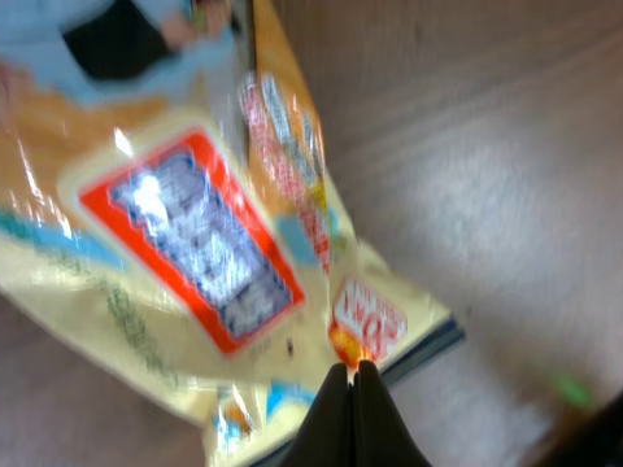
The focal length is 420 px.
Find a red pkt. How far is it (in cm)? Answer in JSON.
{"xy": [169, 203], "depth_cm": 15.6}
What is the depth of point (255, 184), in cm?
16.6
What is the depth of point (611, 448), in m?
0.367
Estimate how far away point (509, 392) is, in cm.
30.3
